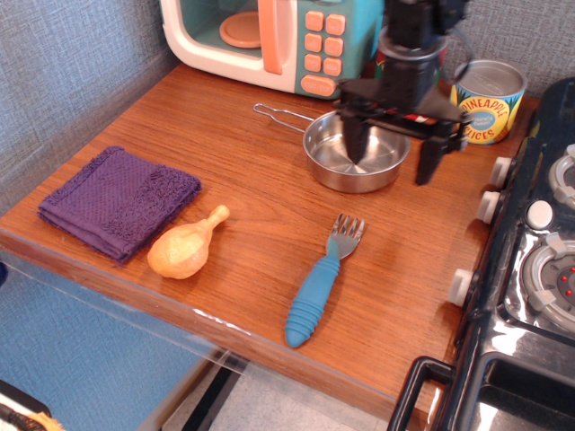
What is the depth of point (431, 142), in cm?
38.3
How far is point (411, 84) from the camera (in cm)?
36.5
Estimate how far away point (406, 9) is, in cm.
33.2
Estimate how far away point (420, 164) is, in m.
0.401
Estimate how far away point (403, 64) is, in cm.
35.8
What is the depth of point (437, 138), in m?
0.381
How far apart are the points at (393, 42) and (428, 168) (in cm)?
9.7
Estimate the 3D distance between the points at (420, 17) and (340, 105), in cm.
10.1
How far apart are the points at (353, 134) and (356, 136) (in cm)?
0.5
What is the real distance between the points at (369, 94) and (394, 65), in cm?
3.6
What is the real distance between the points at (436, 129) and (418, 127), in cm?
1.4
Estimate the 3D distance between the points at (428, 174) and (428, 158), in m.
0.016
